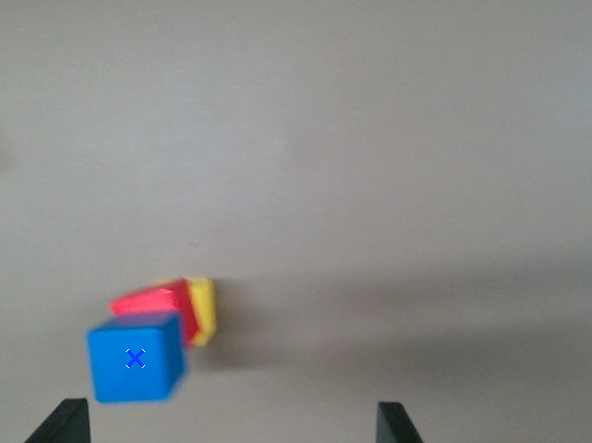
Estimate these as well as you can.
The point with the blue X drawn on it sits 30.8 cm from the camera.
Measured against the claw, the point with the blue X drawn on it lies left.
